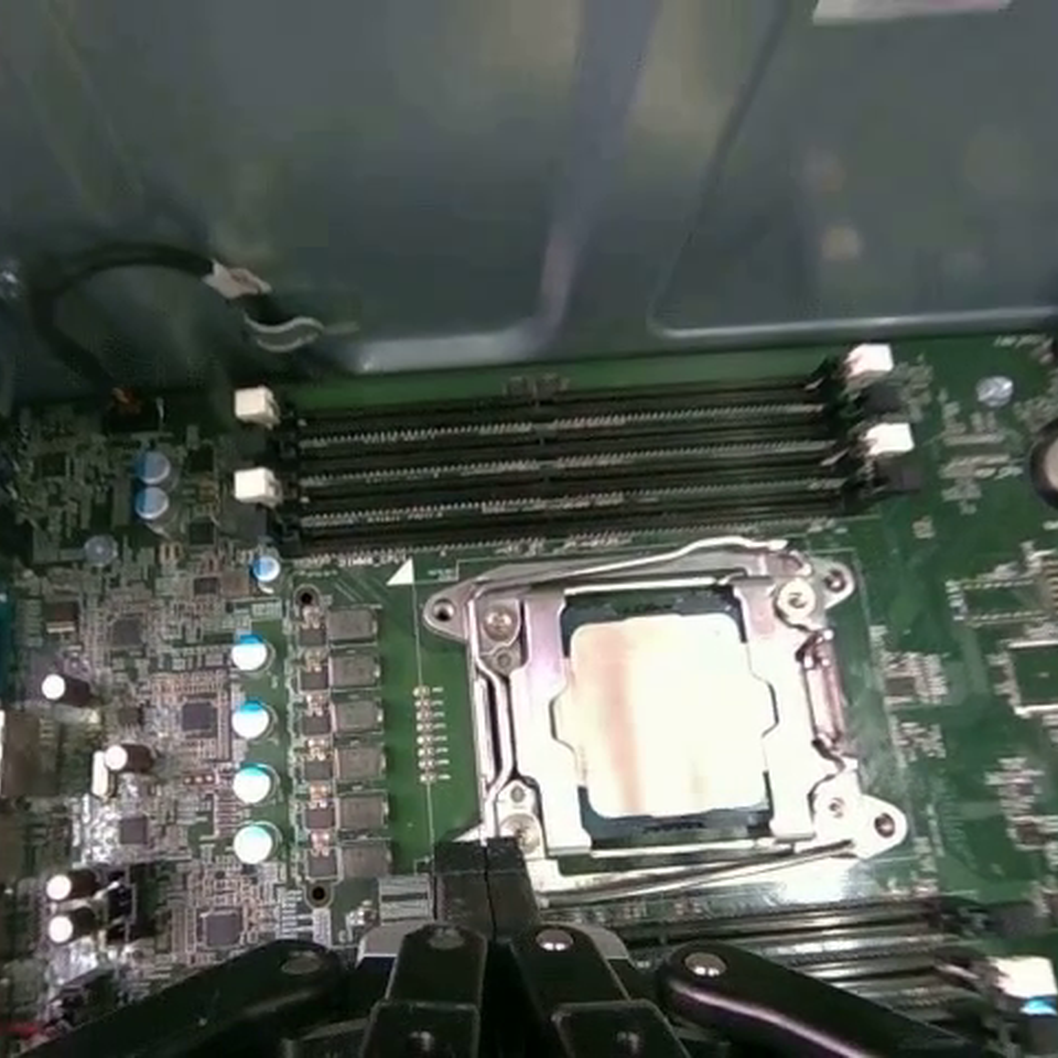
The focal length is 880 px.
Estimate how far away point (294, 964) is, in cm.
10.8
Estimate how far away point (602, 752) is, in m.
0.192
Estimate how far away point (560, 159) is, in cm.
15.8
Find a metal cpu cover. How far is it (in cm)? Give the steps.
Position in the image: (657, 688)
Edges: (480, 738), (840, 690)
Apparent size = √((840 - 480)² + (738 - 690)²) = 363 px
Actual size ≈ 8.3 cm
Depth = focal length · actual size / apparent size = 880 · 8.3 / 363 = 20.1 cm
